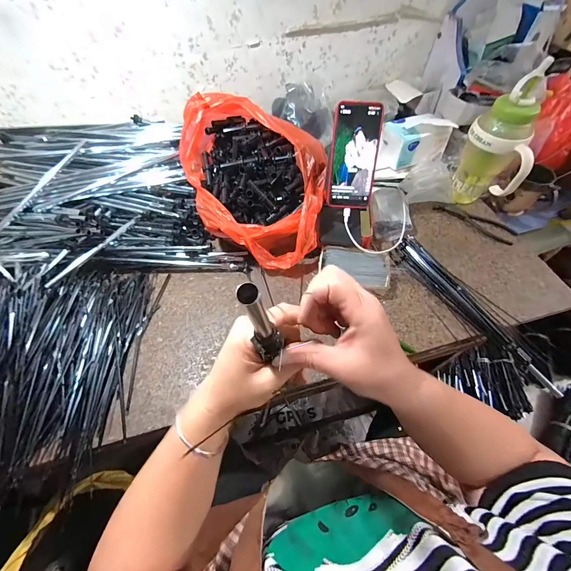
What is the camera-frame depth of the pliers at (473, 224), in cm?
63.1
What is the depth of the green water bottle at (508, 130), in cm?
57.0
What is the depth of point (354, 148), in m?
0.480
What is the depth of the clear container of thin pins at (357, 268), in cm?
54.1
